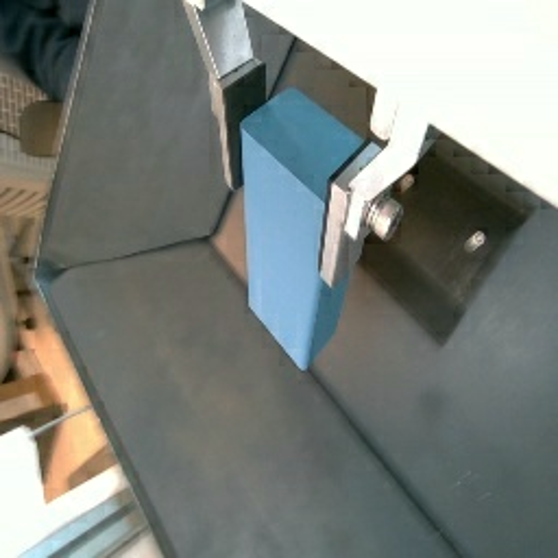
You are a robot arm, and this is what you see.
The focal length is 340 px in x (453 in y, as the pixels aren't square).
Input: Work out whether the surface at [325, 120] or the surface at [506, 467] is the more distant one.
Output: the surface at [506, 467]
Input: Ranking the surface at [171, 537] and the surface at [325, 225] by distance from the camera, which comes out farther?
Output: the surface at [171, 537]
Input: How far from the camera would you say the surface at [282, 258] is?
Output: roughly 0.155 meters
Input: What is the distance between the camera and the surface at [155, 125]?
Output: roughly 0.425 meters
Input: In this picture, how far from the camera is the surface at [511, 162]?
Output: roughly 0.063 meters
